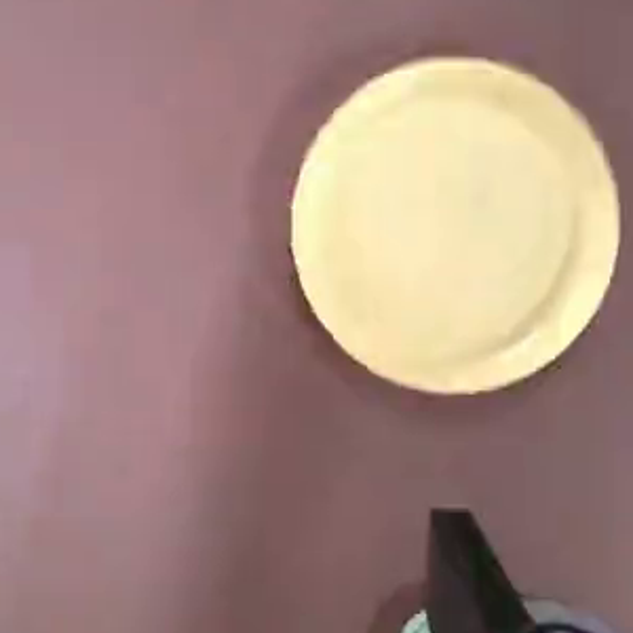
Can the hand, opened 80 millimeters, get around the yellow plate? -> no
camera to the yellow plate distance pls
Reply in plain English. -> Close to 472 millimeters.
